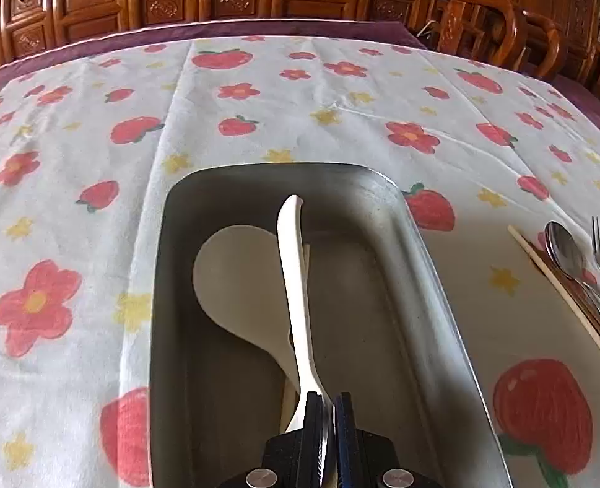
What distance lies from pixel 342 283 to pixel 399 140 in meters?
0.185

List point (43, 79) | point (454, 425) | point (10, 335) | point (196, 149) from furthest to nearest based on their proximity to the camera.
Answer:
point (43, 79) > point (196, 149) > point (10, 335) > point (454, 425)

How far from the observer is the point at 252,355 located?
0.185 m

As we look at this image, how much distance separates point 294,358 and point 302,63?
40.8 centimetres

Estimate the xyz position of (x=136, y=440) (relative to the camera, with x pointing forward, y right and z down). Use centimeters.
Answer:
(15.0, -8.0, 8.9)

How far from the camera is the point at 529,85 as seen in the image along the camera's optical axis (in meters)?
0.571

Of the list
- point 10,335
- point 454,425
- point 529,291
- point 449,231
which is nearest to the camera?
point 454,425

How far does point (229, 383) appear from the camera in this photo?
173 mm

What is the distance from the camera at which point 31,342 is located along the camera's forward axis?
17.9 centimetres

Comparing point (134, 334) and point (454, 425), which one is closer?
point (454, 425)

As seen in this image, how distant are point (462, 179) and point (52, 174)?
0.359 meters

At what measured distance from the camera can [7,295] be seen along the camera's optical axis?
0.198m

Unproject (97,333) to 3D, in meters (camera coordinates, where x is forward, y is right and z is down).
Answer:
(0.187, -0.114, 0.045)

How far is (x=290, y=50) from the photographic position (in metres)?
0.495

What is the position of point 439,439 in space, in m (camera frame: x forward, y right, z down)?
(0.156, 0.067, 0.092)

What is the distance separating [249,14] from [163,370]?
3.913 ft

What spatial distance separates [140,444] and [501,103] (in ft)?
1.867

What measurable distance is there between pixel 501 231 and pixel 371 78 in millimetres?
272

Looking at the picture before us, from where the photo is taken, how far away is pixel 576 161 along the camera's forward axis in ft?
1.275

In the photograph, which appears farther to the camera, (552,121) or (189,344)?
(552,121)

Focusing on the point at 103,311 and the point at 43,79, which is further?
the point at 43,79

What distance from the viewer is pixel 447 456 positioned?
14.7 centimetres

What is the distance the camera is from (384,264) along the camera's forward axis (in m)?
0.222
